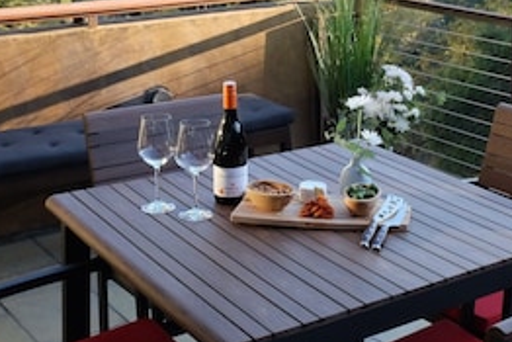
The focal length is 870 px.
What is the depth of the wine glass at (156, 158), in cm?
216.0
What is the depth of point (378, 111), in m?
2.301
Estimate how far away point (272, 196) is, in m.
2.072
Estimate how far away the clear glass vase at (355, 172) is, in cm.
214.8
